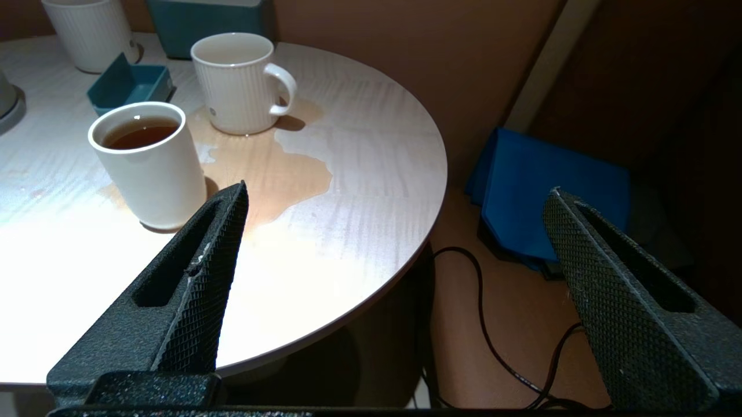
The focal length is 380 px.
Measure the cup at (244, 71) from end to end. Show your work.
Real span ≈ 12.7 cm
Opposite edges: (233, 33), (261, 130)
Apparent span = √((261 - 233)² + (130 - 33)²) = 101 px
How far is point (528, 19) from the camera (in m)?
0.646
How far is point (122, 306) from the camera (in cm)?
7.3
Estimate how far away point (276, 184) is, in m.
0.411
